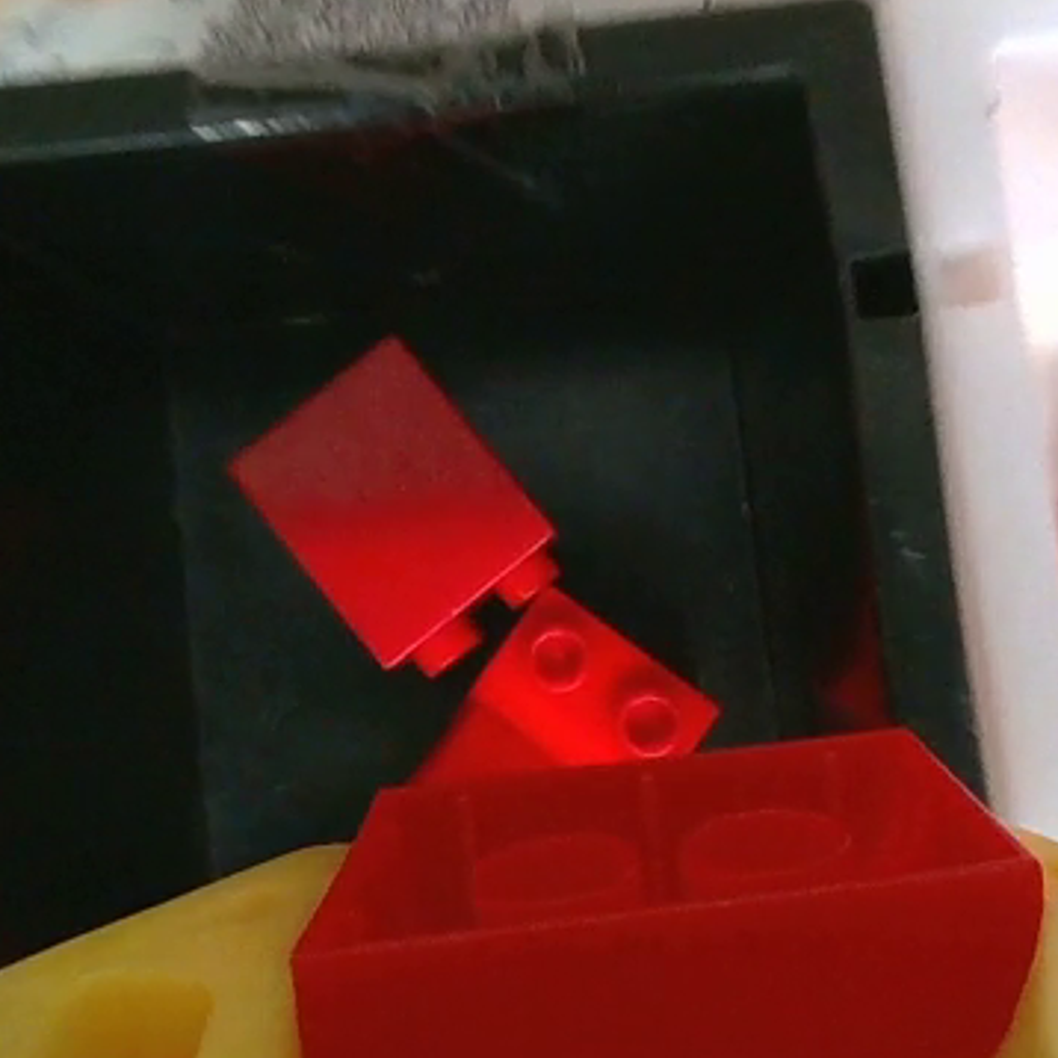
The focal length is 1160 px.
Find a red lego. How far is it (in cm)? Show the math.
Location: (698, 970)
Opposite edges: (300, 1021), (1039, 932)
Size in the image = √((1039 − 300)² + (1021 − 932)²) = 744 px
Actual size ≈ 4.1 cm
Distance = focal length × actual size ÷ size in the image = 1160 × 4.1 ÷ 744 = 6.4 cm
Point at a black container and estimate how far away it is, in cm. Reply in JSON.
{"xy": [639, 261], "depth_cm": 18.4}
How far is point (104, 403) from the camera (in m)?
0.170
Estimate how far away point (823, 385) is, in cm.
14.0
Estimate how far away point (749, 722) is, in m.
0.195
